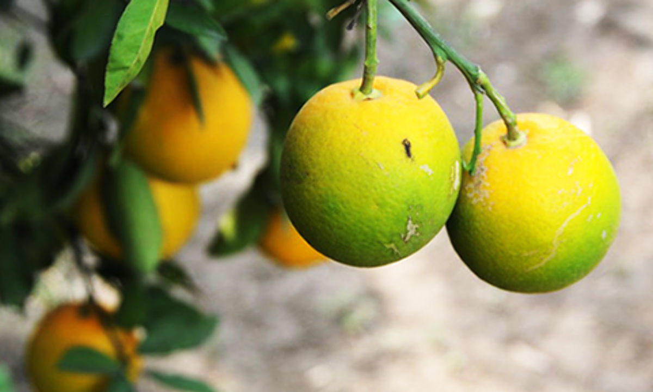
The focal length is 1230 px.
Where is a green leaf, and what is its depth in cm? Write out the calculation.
Pixel: (133, 215)
Endpoints: (118, 162), (149, 271)
Apparent size = sqrt((149 - 118)^2 + (271 - 162)^2) = 113 px
True size: about 6.9 cm
Depth = focal length * true size / apparent size = 1230 * 6.9 / 113 = 75.1 cm
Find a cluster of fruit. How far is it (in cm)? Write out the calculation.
Pixel: (427, 189)
Endpoints: (283, 155), (617, 223)
Apparent size = sqrt((617 - 283)^2 + (223 - 155)^2) = 341 px
True size: about 12.4 cm
Depth = focal length * true size / apparent size = 1230 * 12.4 / 341 = 44.7 cm
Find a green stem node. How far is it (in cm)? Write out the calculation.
Pixel: (433, 80)
Endpoints: (419, 98), (444, 60)
Apparent size = sqrt((444 - 419)^2 + (98 - 60)^2) = 45 px
True size: about 1.6 cm
Depth = focal length * true size / apparent size = 1230 * 1.6 / 45 = 43.7 cm
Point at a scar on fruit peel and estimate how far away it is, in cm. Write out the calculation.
Pixel: (558, 237)
Endpoints: (530, 271), (588, 197)
Apparent size = sqrt((588 - 530)^2 + (271 - 197)^2) = 94 px
True size: about 3.5 cm
Depth = focal length * true size / apparent size = 1230 * 3.5 / 94 = 45.8 cm
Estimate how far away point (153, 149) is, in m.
0.655
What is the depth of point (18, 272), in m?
0.848
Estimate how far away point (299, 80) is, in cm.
80.0
